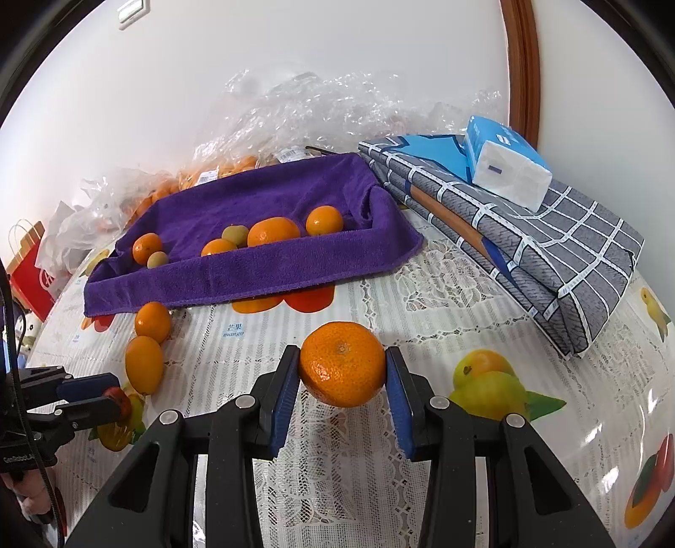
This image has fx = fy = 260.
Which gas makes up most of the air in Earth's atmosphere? Nitrogen
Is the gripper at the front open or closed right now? It is partly open, with its jaws apart on either side of a fruit.
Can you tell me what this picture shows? A black two-jawed gripper is at an orange citrus fruit over a table with a patterned tablecloth, with more fruit on a purple towel, a folded checked cloth and plastic bags behind it.
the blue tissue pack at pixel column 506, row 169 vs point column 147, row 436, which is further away The blue tissue pack at pixel column 506, row 169
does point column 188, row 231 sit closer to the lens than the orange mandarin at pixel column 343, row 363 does No
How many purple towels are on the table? Just one
